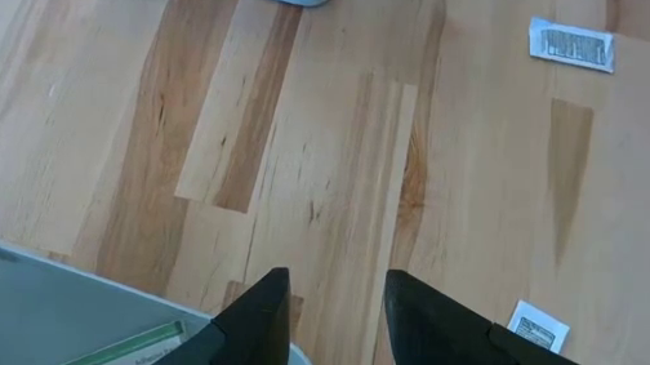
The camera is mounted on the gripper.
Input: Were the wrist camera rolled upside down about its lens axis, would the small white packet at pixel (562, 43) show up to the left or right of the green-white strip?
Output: left
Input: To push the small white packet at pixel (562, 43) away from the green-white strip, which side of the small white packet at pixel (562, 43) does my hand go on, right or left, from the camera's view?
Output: left
